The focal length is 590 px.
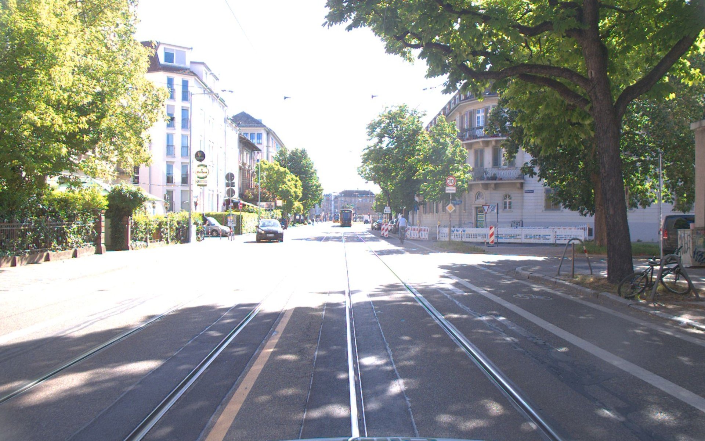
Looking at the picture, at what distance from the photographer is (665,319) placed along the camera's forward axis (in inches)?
390

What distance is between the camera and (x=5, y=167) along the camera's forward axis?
54.9 ft

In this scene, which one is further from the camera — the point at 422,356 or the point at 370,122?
the point at 370,122

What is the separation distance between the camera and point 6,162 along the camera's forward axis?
57.2 feet

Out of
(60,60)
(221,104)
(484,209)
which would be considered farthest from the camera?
(221,104)

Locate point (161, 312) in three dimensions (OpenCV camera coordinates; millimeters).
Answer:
(-3266, 1512, 9806)

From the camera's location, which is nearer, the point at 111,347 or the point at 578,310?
the point at 111,347

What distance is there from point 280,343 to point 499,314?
13.4 ft

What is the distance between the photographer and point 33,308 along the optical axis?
34.3ft

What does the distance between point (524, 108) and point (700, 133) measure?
16.8ft

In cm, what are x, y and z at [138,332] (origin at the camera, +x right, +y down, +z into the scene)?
(-299, 149, 808)

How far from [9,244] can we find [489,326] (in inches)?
574

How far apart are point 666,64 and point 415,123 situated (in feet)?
133

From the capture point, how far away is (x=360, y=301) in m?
11.2

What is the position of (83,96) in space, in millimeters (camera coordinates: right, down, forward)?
(-7631, -3195, 16495)

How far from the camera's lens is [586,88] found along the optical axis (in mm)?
13747

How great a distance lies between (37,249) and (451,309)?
47.4ft

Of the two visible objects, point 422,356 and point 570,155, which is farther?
point 570,155

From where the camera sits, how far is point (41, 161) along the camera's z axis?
58.2 feet

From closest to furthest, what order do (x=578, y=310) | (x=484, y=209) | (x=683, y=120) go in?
1. (x=578, y=310)
2. (x=683, y=120)
3. (x=484, y=209)

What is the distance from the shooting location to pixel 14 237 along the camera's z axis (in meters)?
17.5

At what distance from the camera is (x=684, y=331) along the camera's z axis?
28.7ft

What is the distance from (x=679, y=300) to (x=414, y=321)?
5.94 m
